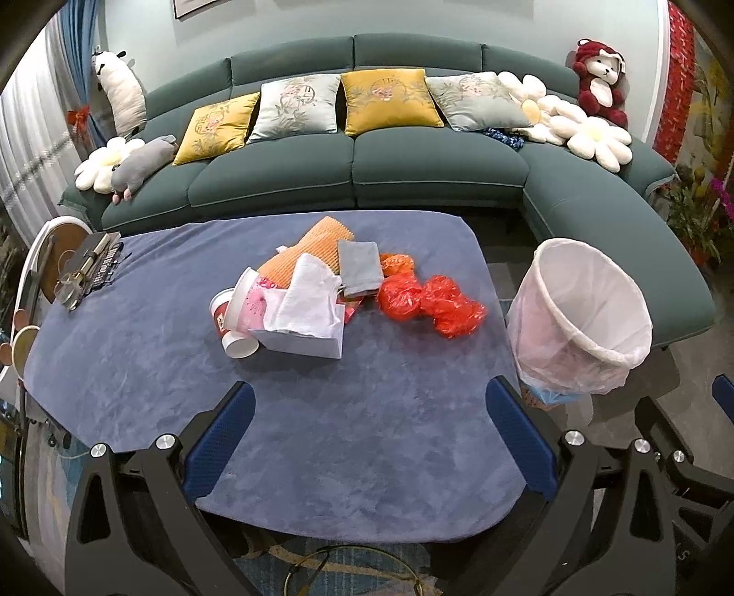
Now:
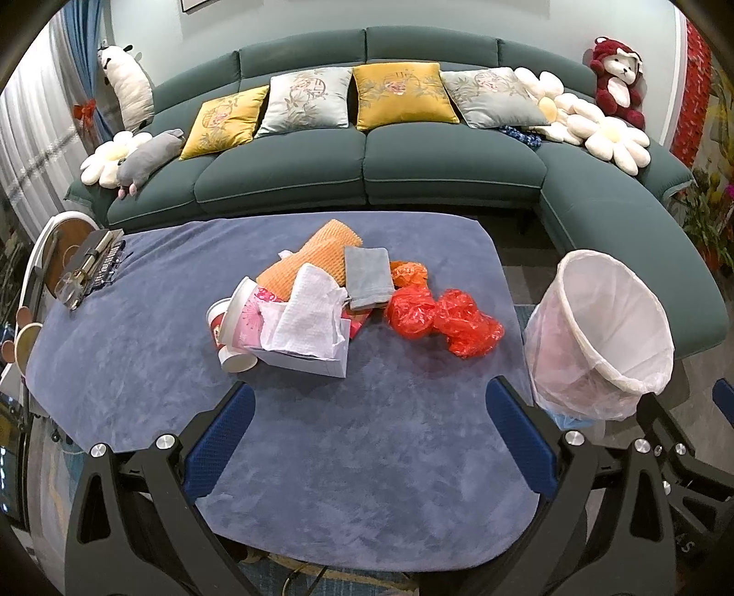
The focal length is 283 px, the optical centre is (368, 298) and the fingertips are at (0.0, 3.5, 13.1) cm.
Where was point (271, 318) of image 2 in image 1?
[273, 302]
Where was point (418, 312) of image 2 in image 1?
[406, 295]
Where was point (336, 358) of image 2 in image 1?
[332, 337]
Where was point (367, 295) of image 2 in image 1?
[360, 283]
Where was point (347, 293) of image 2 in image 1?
[342, 281]
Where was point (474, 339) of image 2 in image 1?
[458, 319]
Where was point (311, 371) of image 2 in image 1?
[309, 353]
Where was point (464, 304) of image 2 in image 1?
[448, 287]
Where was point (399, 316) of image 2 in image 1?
[389, 299]
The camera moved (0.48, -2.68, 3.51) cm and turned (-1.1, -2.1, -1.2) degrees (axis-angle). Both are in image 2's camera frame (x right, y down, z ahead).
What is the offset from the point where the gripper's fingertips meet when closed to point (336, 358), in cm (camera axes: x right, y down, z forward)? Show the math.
In image 1: (332, 337)
Lens distortion: small
Corrected for the turn = (332, 337) rotated by (1.1, 2.1, 1.2) degrees = (342, 331)
Parallax in y = 331 - 358 = -27 px
Pixels from centre = 331 - 298 = 33 px
Depth = (focal length × move down - pixels from centre × move ahead) / parallax = (283 × (-2.68) - 33 × 3.51) / (-27) = (-758.44 - 115.83) / (-27) = -874.27 / (-27) = 32.4 cm
Right of the camera = (x - centre x) × depth / focal length = (336 - 368) × 32.4 / 283 = -3.7 cm
Down from the camera = (y - centre y) × depth / focal length = (358 - 298) × 32.4 / 283 = 6.9 cm
From the fingertips = (right, down, depth) - fingertips = (-3.7, 6.9, 32.4) - (0.0, 3.5, 13.1) = (-3.7, 3.4, 19.3) cm
Between the fingers? no
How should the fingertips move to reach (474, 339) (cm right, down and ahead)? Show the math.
In image 1: (458, 319)
Lens distortion: too large to triangulate
Estimated depth ≈ 32.4 cm
Right of the camera ≈ 12.9 cm
Down from the camera ≈ 5.1 cm
From the fingertips = (right, down, depth) - fingertips = (12.9, 5.1, 32.4) - (0.0, 3.5, 13.1) = (12.9, 1.6, 19.3) cm
Between the fingers? no
